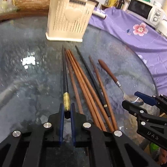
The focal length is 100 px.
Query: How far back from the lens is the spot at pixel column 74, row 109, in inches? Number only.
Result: 4.3
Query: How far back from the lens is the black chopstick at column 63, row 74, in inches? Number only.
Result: 8.1
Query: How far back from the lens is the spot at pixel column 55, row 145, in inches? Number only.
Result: 2.6
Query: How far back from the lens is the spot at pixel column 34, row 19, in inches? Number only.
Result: 16.9
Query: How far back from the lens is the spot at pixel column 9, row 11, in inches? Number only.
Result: 18.4
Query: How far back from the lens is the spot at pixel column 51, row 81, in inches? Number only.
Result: 7.6
